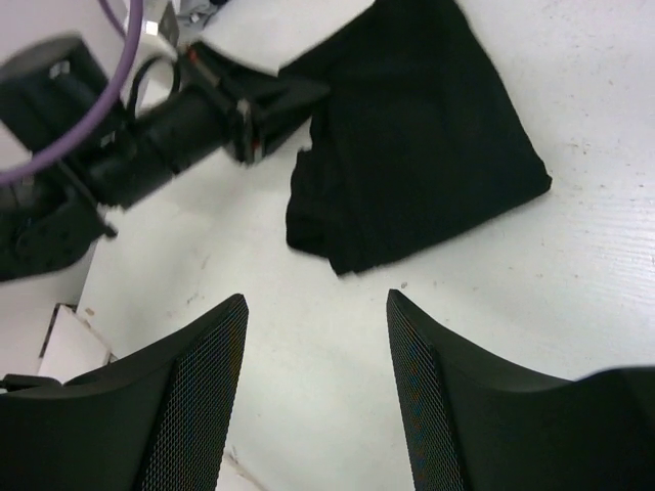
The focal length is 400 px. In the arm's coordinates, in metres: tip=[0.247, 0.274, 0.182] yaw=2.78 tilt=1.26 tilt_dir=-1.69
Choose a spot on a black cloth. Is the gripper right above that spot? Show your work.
Black cloth: at (422, 153)
Where the gripper would land: (466, 334)
Offset right in the image ≈ -0.015 m
Offset up in the image ≈ 0.140 m
Image right, in the arm's axes = (cos(yaw), sin(yaw)) = (cos(2.78), sin(2.78)) = (-0.935, 0.354)
Image up, in the arm's axes = (-sin(yaw), cos(yaw)) = (-0.354, -0.935)
Move = offset right × image right + offset up × image up = -0.015 × (-0.935, 0.354) + 0.140 × (-0.354, -0.935) = (-0.036, -0.136) m
Target = tip + move = (0.247, 0.274) + (-0.036, -0.136) = (0.211, 0.138) m
Length of the move = √((-0.036)² + (-0.136)²) = 0.141 m
Lined up (within 0.02 m)? 0.141 ≥ 0.02, so no
